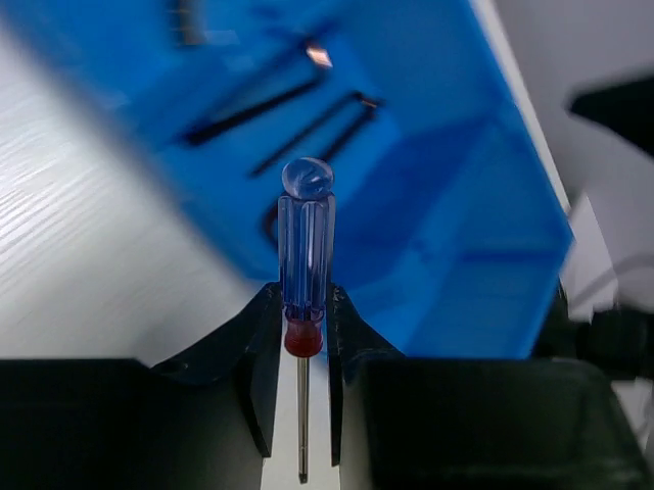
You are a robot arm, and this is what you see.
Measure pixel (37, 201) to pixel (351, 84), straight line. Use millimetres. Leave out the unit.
264

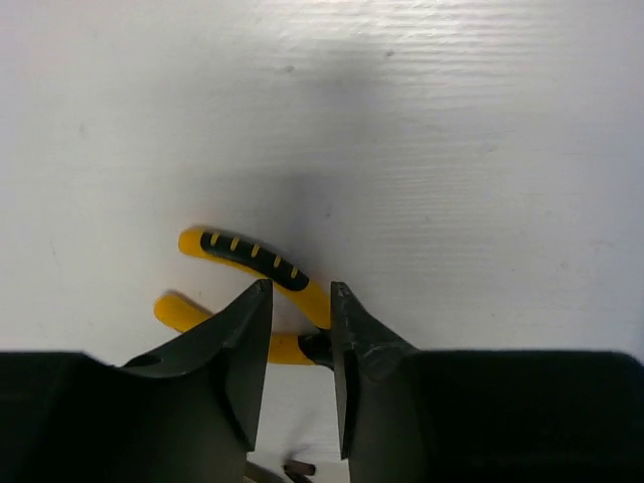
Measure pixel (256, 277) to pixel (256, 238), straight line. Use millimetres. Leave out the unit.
20

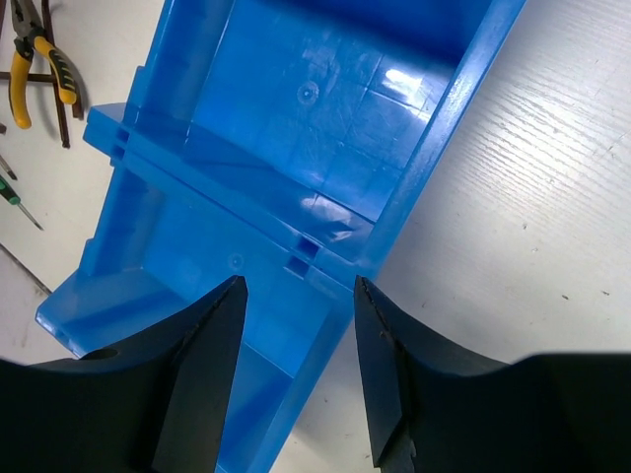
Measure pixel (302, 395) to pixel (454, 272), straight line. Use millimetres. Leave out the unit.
139

